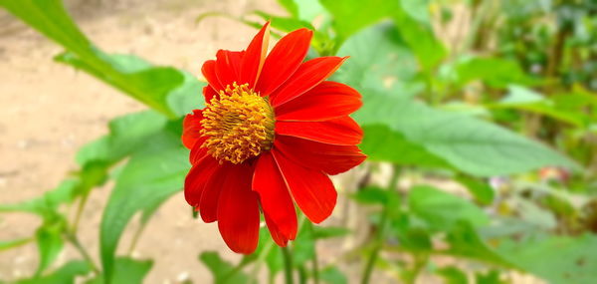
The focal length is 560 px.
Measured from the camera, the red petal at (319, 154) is one hundred fifty-nine millimetres away.
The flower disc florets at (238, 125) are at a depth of one hundred seventy-four millimetres.
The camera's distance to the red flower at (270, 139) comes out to one hundred sixty-nine millimetres.
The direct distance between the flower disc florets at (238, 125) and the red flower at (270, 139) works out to twelve millimetres.
